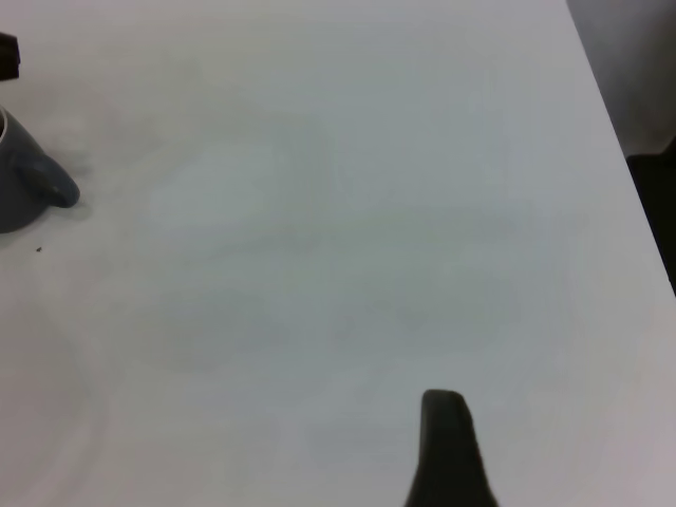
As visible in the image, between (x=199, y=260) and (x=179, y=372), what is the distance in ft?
0.33

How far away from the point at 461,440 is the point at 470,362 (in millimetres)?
414

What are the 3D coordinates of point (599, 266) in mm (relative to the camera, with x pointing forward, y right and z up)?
(550, 227, -7)

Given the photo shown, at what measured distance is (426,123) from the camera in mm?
631

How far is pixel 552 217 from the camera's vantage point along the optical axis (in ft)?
1.89

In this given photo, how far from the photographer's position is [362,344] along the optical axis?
513 mm

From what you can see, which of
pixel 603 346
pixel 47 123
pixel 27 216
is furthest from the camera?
pixel 47 123

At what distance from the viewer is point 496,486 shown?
0.46 m

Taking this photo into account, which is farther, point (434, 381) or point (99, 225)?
point (99, 225)

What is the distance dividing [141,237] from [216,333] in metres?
0.12

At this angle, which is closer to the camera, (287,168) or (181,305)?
(181,305)

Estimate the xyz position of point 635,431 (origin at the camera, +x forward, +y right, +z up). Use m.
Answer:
(0.479, 0.224, -0.128)

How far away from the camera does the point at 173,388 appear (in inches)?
19.45

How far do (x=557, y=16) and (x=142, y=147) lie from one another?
18.36 inches

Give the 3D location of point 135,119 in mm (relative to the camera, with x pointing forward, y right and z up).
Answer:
(632, -192, 136)

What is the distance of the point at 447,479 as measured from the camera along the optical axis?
0.306ft

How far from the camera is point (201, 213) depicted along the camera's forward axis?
576mm

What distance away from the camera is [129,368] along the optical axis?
19.78 inches

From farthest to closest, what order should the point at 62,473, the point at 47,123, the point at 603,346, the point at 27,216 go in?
the point at 47,123
the point at 27,216
the point at 603,346
the point at 62,473

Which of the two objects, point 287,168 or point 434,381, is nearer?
point 434,381

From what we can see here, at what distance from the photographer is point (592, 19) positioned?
115.6 centimetres

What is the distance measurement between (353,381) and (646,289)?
10.17 inches

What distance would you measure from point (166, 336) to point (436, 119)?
13.00 inches
